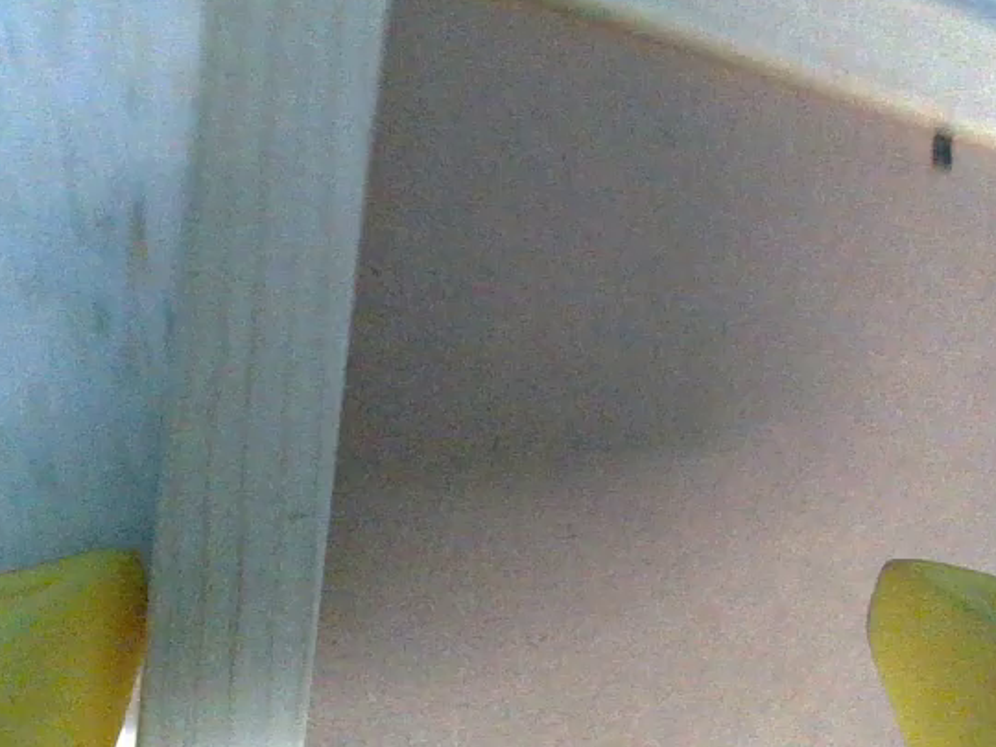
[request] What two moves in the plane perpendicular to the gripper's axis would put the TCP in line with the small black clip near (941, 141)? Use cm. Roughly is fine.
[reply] right by 9 centimetres; up by 4 centimetres
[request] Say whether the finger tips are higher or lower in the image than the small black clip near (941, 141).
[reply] lower
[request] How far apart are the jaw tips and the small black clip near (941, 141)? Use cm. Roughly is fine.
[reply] 14 centimetres
